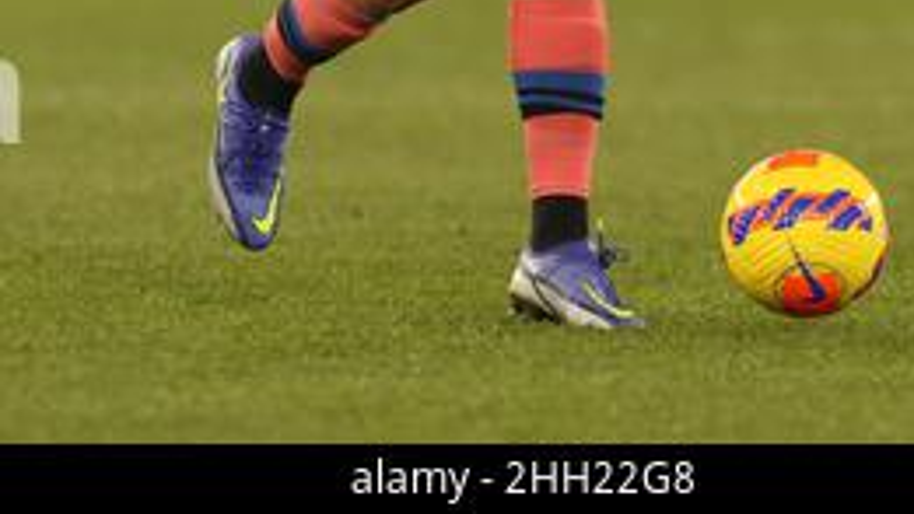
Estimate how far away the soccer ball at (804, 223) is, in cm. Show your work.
Opposite edges: (719, 233), (889, 233)
Actual span ≈ 25.6 cm
Span in pixels = 889 − 719 = 170 px
Focal length ≈ 7640 px
Distance = focal length × actual span / span in pixels = 7640 × 25.6 / 170 = 1150.5 cm
